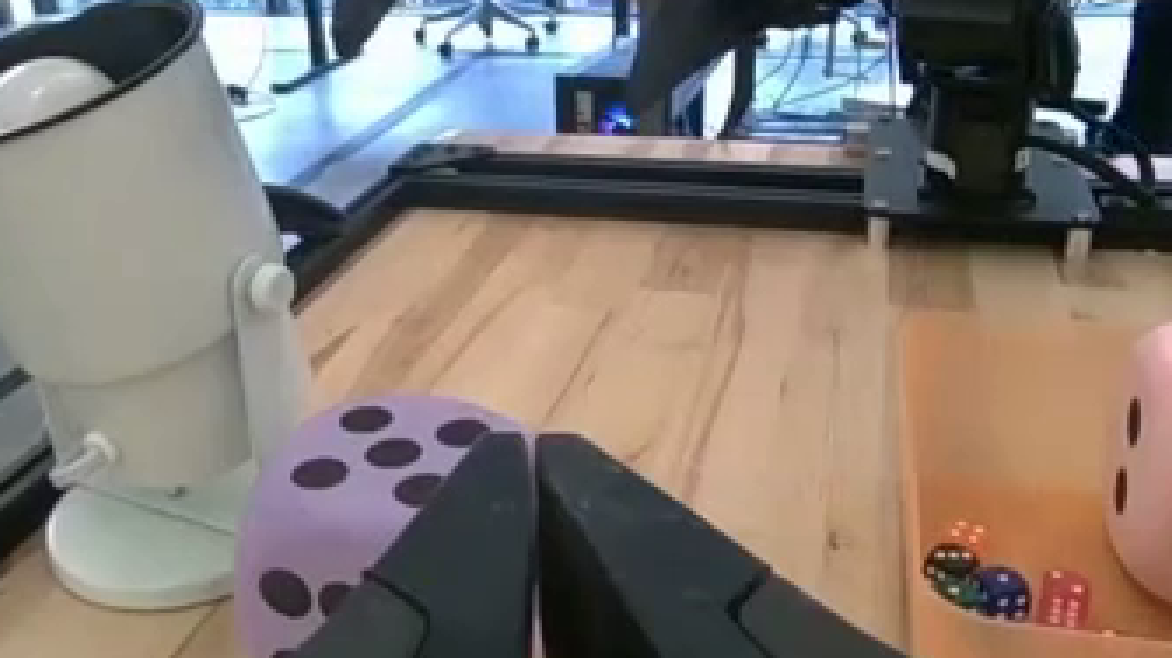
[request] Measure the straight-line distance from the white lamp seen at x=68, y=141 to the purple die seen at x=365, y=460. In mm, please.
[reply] 127mm
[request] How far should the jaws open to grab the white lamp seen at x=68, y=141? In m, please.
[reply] 0.093m
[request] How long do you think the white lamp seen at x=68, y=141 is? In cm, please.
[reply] 21.1cm
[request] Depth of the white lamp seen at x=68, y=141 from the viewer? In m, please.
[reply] 0.329m
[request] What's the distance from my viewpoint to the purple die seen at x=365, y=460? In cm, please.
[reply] 33.8cm
